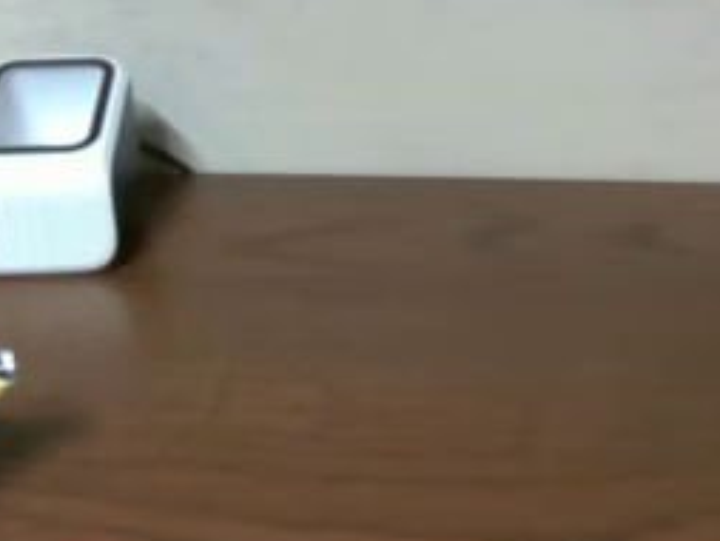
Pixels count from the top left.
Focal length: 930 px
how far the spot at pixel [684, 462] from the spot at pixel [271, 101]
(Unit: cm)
36.1 centimetres.

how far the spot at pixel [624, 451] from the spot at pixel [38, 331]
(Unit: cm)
28.3 centimetres.

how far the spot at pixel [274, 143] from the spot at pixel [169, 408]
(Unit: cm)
26.1 centimetres.

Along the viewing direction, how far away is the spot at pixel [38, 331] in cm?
45.9 centimetres.

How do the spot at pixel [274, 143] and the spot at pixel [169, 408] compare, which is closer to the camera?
The spot at pixel [169, 408].

